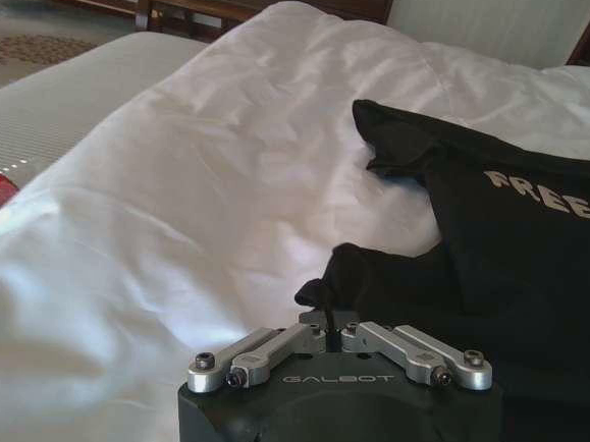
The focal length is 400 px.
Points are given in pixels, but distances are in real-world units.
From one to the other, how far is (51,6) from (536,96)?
11.612 ft

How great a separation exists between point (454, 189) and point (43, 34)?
3.06 metres

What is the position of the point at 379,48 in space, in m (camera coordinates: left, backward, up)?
(-0.222, -1.052, 0.453)

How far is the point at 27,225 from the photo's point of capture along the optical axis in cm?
25.6

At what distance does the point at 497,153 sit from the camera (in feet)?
1.84

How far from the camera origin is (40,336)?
0.696 ft

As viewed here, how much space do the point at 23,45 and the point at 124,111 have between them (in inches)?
102.39

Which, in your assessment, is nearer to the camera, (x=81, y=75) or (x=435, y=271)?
(x=435, y=271)

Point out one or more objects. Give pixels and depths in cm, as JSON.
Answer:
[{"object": "black T-shirt", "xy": [527, 253], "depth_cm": 36.2}]

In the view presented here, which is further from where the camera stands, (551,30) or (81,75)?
(551,30)

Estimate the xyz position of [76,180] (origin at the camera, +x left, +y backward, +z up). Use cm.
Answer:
(15.9, -29.6, 2.9)

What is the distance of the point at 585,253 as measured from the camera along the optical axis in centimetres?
37.9

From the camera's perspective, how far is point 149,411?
0.692ft

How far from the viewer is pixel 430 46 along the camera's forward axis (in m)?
1.36

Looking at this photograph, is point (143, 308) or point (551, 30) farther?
point (551, 30)

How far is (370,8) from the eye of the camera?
9.029 ft

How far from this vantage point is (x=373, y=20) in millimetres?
2782

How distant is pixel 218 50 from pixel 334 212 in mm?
467
